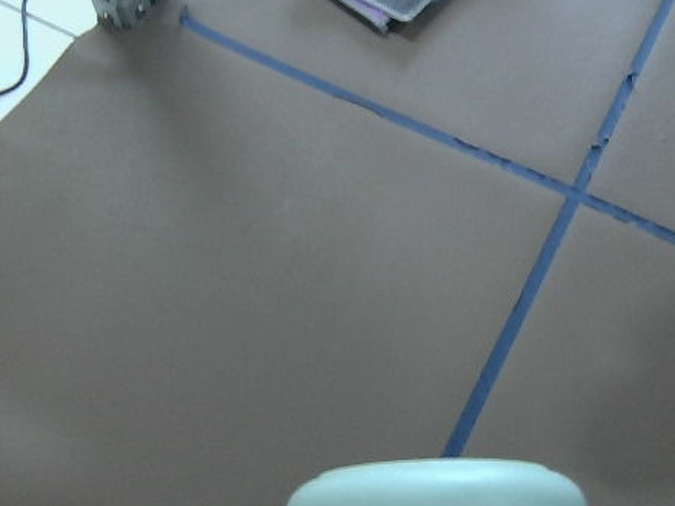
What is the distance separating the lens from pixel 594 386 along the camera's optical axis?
17.09 inches

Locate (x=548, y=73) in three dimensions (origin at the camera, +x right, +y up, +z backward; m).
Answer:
(0.168, 0.144, -0.561)

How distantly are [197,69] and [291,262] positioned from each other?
19.0 centimetres

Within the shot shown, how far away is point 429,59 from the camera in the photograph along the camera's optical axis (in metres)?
0.57

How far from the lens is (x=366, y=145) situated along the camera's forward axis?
531 mm

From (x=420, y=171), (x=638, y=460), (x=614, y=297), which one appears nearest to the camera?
(x=638, y=460)

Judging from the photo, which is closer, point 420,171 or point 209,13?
point 420,171

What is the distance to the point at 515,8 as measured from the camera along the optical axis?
598mm

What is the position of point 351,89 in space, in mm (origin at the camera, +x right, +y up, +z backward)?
(11, 127, -558)

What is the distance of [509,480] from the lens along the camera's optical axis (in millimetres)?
123

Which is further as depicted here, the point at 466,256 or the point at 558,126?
the point at 558,126

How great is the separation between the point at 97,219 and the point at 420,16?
306 millimetres

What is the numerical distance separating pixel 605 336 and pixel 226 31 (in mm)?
378

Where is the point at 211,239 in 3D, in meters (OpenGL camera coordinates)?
(-0.086, 0.010, -0.495)

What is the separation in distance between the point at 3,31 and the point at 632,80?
1.982 feet

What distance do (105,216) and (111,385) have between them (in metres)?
0.12

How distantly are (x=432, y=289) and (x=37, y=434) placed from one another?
25.5 cm

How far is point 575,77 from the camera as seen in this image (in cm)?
55.9

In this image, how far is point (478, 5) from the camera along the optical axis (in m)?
0.60

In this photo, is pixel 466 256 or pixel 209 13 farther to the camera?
pixel 209 13

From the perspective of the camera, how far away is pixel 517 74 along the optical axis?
0.56 metres

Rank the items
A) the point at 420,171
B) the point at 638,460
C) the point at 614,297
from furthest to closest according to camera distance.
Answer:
the point at 420,171 → the point at 614,297 → the point at 638,460

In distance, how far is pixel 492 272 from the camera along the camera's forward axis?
47.6 centimetres
